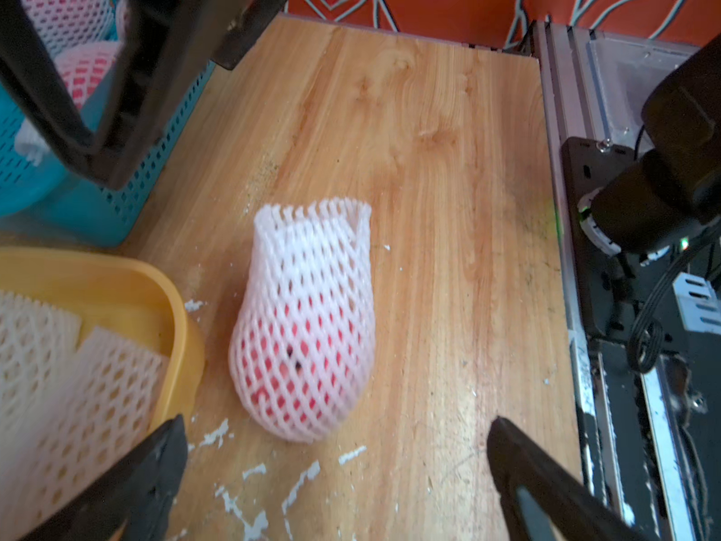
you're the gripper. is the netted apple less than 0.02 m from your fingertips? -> No.
